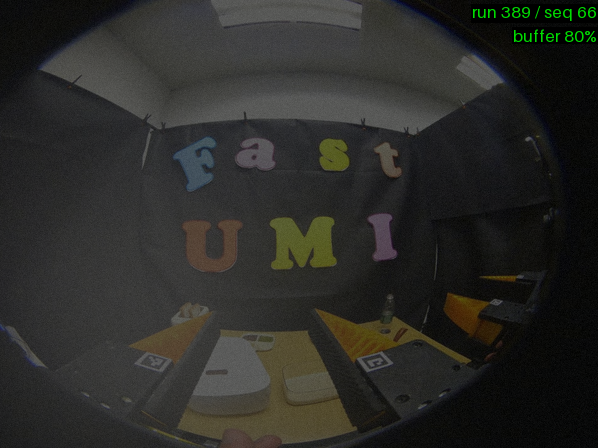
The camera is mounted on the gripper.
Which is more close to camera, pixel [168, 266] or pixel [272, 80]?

pixel [168, 266]

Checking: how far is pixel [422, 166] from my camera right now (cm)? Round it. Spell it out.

one hundred six centimetres

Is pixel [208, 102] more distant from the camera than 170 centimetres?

no

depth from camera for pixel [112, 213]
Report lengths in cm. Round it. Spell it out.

sixty-two centimetres

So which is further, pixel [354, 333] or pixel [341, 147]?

pixel [341, 147]

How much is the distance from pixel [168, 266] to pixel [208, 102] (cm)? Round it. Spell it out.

one hundred thirty-one centimetres

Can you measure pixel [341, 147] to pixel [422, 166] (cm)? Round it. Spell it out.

fifty-five centimetres

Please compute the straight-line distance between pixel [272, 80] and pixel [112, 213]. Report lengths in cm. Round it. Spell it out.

one hundred fifty-nine centimetres

